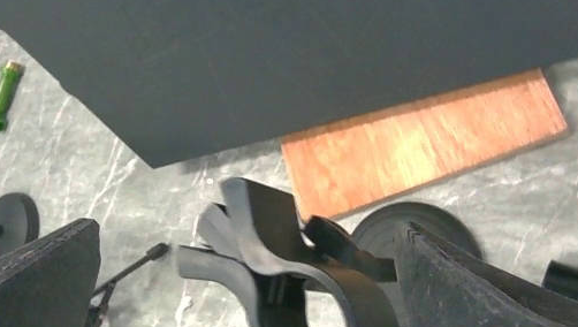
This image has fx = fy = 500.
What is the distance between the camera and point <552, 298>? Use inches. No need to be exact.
I'd estimate 4 inches.
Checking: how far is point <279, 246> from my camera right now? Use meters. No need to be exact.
Roughly 0.20 meters from the viewpoint.
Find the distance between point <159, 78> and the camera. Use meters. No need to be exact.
Point <159, 78> sits about 0.41 meters away.
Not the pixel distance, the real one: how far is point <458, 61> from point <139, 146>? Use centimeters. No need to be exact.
Somewhere around 30 centimeters.
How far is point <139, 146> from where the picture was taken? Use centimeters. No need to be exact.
The depth is 49 centimeters.
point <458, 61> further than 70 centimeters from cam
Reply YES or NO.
NO
